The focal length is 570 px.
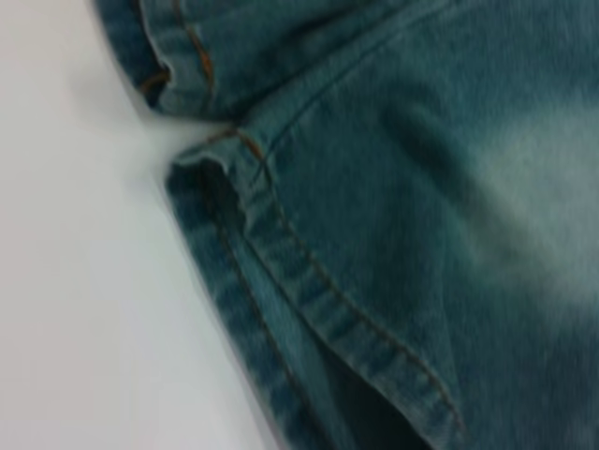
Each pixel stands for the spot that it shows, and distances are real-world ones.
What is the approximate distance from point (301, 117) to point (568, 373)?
5.76 inches

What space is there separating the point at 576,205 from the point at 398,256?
10.3cm

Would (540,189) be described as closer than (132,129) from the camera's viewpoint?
No

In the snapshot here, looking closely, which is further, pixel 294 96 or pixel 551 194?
pixel 551 194

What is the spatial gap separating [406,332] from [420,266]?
0.03 metres

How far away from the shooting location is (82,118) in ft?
0.66

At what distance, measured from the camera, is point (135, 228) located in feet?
0.64

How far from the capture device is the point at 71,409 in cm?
17.2

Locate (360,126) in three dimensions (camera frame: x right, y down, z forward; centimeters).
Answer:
(2.7, -4.1, 23.3)

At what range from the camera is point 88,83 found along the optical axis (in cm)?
20.7

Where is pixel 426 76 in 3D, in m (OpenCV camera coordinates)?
(0.058, -0.066, 0.251)

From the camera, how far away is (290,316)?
202 mm

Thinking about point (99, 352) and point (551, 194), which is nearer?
point (99, 352)

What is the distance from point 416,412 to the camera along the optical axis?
203mm

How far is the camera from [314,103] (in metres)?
0.22

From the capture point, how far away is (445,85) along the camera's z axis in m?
0.26

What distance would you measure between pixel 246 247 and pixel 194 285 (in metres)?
0.02

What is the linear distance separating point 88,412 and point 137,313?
0.03 metres

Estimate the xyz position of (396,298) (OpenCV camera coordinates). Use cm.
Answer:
(3.9, 2.7, 21.5)

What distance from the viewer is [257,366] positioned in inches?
7.60

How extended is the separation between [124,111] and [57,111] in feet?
0.07
